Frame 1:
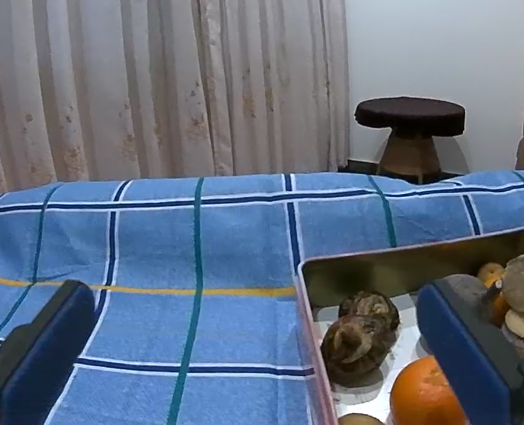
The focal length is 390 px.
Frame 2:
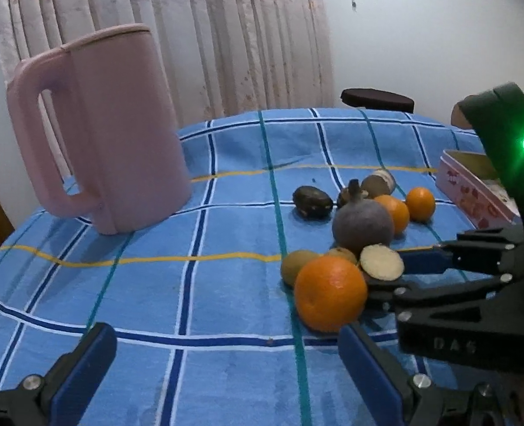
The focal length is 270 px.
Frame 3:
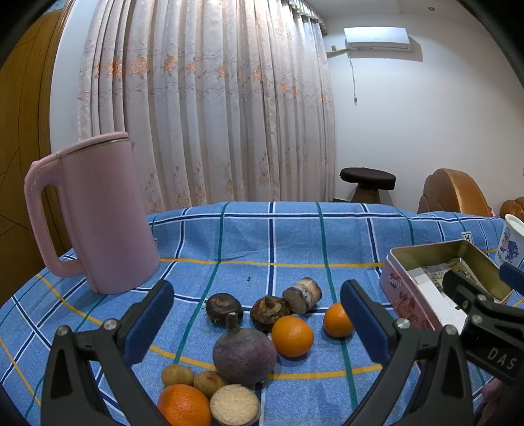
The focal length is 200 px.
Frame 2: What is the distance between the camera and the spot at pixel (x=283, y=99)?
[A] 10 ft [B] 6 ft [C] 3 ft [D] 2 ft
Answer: B
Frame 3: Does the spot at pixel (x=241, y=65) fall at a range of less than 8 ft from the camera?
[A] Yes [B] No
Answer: A
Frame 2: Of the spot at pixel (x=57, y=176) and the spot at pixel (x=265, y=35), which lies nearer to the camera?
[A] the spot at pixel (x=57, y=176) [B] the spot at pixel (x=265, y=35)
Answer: A
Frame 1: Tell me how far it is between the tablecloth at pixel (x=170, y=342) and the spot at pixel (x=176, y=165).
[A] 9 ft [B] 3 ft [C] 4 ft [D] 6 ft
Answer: C
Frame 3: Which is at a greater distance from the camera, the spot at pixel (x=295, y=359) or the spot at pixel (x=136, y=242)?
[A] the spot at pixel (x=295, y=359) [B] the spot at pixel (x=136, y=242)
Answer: B
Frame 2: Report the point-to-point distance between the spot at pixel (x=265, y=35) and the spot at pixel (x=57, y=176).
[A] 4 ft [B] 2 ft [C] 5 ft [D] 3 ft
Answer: C
